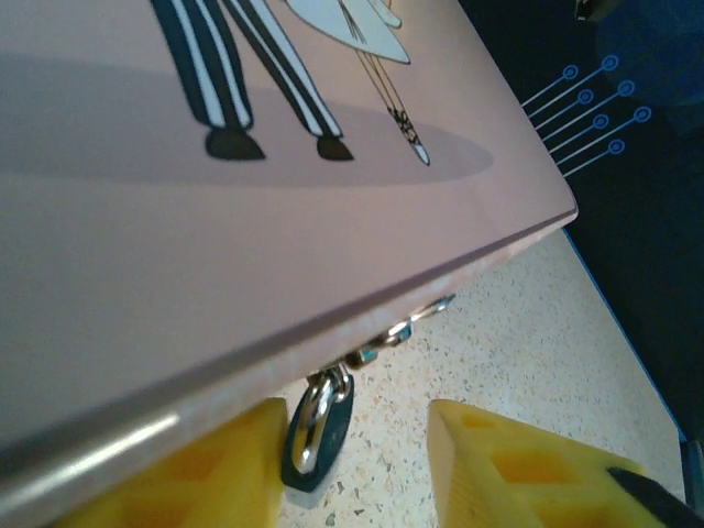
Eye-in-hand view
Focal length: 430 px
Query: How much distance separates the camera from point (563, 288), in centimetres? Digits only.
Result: 40.4
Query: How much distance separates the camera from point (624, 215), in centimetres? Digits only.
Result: 52.9
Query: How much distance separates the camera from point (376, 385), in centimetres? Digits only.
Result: 16.4
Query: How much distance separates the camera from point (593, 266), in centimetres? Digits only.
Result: 56.0
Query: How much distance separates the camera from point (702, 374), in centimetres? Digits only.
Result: 51.1
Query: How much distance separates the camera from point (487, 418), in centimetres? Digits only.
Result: 7.9
